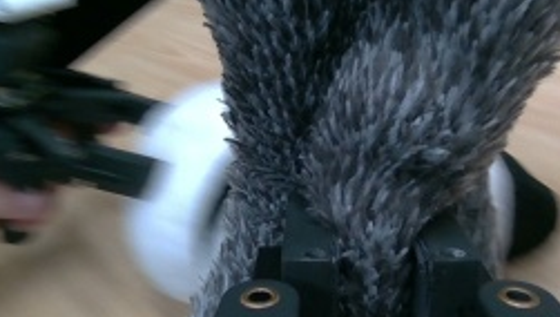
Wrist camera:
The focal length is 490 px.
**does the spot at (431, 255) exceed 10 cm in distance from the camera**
no

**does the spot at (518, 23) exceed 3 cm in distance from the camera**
yes

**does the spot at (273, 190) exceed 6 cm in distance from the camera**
yes

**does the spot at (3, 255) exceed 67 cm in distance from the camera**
no

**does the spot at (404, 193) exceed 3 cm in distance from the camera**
yes

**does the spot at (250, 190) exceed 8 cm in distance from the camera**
yes

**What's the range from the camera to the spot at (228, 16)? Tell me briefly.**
The depth is 8.7 cm.

